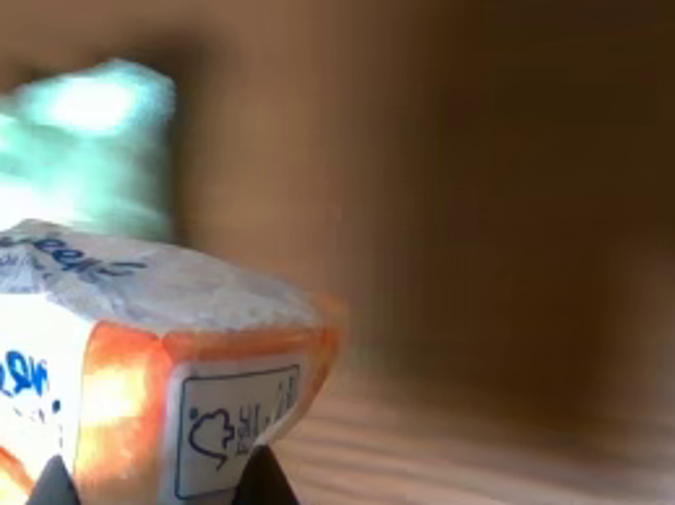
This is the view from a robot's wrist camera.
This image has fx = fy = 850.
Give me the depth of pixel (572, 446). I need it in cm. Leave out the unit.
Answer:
14.1
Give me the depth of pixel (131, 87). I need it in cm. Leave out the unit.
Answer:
16.8
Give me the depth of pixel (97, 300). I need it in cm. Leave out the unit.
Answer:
7.9
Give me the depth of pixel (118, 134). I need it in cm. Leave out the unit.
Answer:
16.5
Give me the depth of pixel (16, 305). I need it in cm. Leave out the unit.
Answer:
8.3
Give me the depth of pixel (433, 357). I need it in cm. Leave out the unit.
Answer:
15.4
